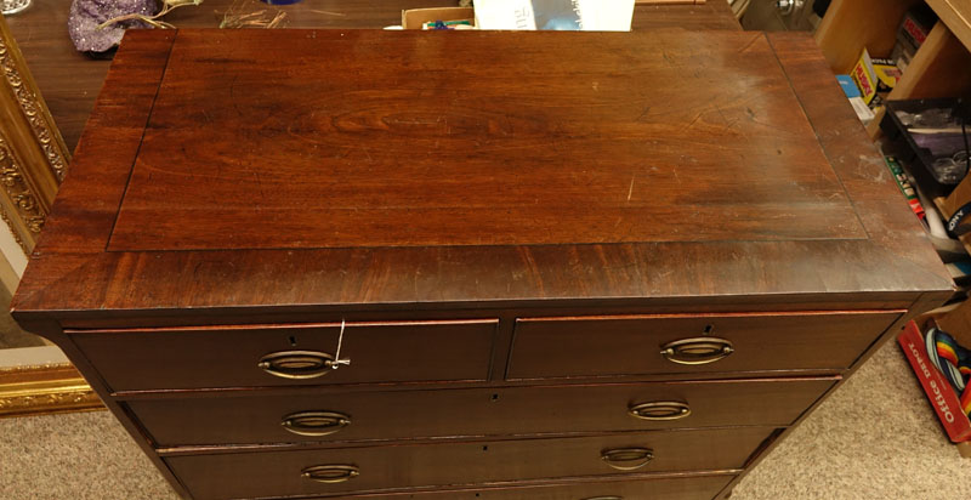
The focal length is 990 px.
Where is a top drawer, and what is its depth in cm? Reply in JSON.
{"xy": [288, 352], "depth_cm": 113.3}
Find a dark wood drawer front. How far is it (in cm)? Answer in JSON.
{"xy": [472, 413], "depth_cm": 131.9}
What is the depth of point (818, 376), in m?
1.304
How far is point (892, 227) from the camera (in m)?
1.167
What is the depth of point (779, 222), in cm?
115.5
